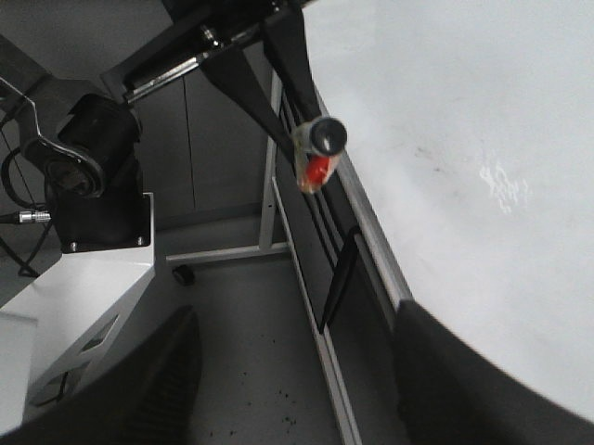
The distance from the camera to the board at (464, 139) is 0.416 metres.
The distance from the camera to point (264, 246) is 1.344 metres.
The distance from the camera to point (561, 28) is 0.385 metres.
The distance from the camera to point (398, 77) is 0.499 metres.
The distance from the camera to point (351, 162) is 0.503 metres.
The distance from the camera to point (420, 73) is 0.479 metres.
